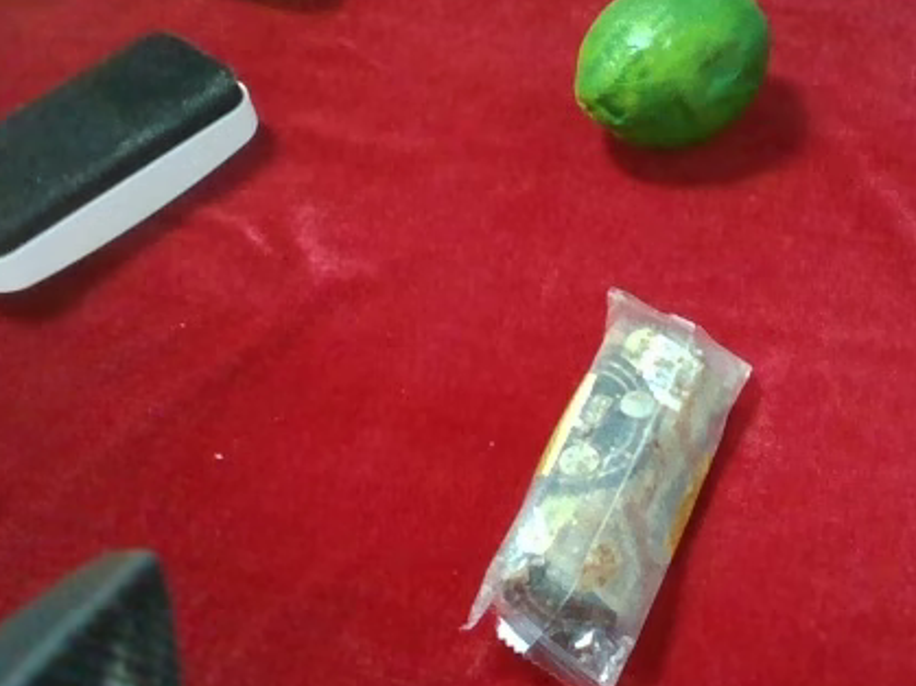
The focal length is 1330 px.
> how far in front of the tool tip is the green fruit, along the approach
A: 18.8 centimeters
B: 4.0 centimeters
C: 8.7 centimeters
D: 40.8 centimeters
D: 40.8 centimeters
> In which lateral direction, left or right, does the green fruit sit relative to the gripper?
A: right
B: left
A: right
